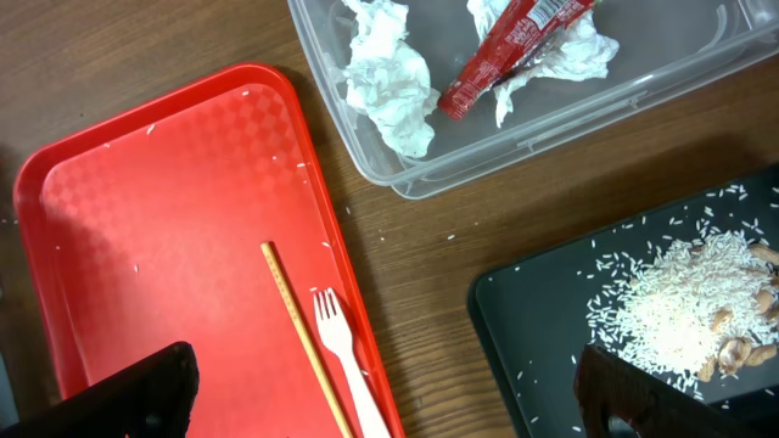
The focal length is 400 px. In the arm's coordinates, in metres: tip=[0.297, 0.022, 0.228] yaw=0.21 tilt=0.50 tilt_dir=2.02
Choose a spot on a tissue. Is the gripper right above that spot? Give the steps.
Tissue: at (388, 74)
Where the gripper would land: (423, 274)
Gap right in the picture ~ -0.025 m
Gap up in the picture ~ 0.153 m
Picture right, in the arm's axes = (cos(yaw), sin(yaw)) = (cos(0.21), sin(0.21)) = (0.978, 0.208)
Picture up, in the arm's axes = (-sin(yaw), cos(yaw)) = (-0.208, 0.978)
Move = gap right * picture right + gap up * picture up = -0.025 * (0.978, 0.208) + 0.153 * (-0.208, 0.978) = (-0.056, 0.144) m
New position = tip + move = (0.297, 0.022) + (-0.056, 0.144) = (0.241, 0.166) m
Distance to move = sqrt((-0.056)**2 + 0.144**2) = 0.155 m
Lined up (within 0.02 m)? 0.155 >= 0.02, so no
